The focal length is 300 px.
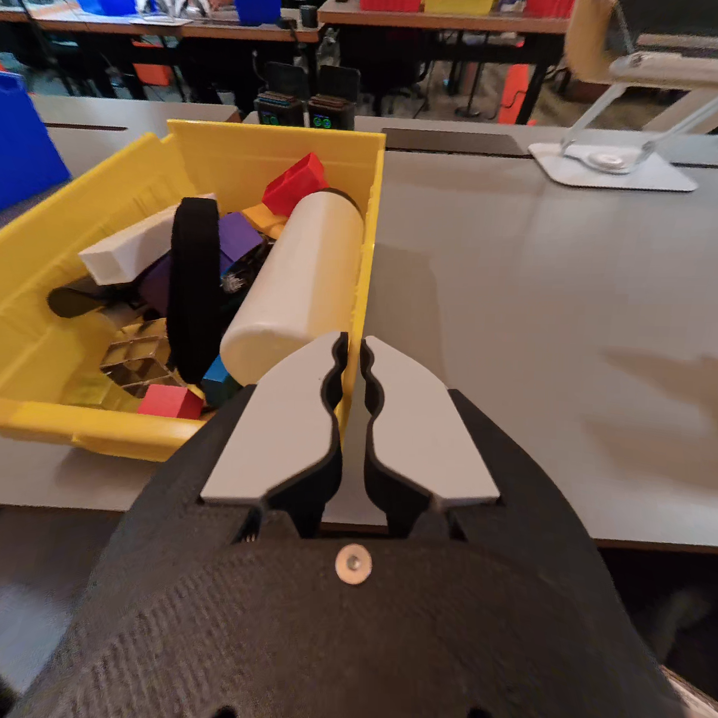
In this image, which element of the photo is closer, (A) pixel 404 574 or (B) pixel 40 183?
(A) pixel 404 574

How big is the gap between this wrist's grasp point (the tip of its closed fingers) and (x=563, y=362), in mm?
214

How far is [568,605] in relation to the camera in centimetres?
4.5

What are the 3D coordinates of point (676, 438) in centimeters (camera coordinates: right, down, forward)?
(23.4, 5.8, 22.2)

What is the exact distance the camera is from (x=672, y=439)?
0.222m

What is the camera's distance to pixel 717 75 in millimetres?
346

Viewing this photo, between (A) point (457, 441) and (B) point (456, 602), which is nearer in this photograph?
(B) point (456, 602)

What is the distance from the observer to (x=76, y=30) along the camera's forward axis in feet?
4.179

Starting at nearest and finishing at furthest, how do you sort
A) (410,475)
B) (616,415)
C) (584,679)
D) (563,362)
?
(584,679) → (410,475) → (616,415) → (563,362)

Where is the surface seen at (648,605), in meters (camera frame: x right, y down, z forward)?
(0.209, 0.178, 0.218)

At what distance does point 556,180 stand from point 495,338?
37.0 centimetres

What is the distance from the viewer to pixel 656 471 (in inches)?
8.17

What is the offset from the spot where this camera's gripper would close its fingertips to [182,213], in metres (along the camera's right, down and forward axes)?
(-0.100, -0.074, 0.029)

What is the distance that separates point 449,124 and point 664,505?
0.713 metres

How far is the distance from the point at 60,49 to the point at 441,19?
70.90 inches

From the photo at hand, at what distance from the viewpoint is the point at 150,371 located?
0.198 metres

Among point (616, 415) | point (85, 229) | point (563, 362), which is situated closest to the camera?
point (85, 229)

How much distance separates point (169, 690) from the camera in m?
0.038

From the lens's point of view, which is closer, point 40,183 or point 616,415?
point 616,415

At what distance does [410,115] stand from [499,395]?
3.534 m

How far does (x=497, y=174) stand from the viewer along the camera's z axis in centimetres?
48.2

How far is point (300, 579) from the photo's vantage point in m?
0.048

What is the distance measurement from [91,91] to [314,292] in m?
3.095

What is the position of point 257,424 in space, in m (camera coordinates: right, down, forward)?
(-0.027, 0.018, 0.082)

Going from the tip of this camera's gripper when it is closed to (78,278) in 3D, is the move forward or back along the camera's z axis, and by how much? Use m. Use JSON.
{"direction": "forward", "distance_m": 0.043}

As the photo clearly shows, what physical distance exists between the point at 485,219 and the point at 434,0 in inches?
61.73

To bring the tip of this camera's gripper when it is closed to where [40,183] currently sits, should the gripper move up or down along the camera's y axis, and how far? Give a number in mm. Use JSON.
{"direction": "up", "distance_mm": 214}
